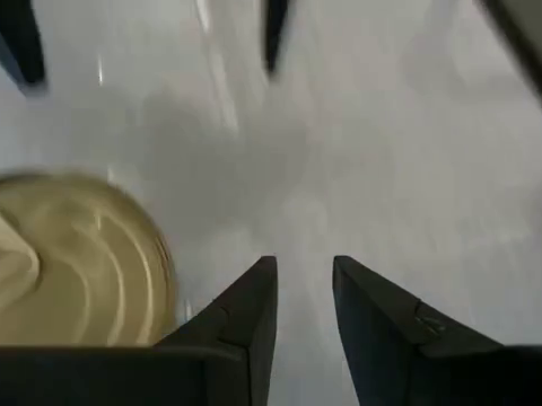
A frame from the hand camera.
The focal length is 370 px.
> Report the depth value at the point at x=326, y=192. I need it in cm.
16.4
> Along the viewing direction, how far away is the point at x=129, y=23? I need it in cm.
18.8
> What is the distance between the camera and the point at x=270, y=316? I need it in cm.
8.1
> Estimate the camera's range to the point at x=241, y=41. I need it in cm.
19.2
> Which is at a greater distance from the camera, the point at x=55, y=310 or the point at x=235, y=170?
point at x=235, y=170
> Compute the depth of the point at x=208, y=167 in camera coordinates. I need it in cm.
16.1
